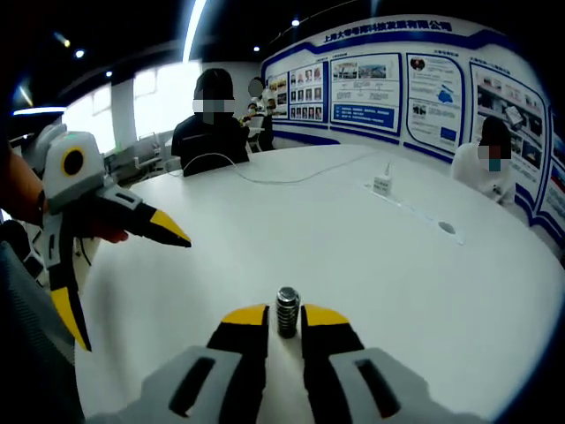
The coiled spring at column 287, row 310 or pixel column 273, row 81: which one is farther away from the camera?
Pixel column 273, row 81
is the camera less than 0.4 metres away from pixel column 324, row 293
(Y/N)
Y
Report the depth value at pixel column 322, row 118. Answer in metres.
2.67 metres
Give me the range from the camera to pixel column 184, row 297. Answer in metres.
0.16 metres
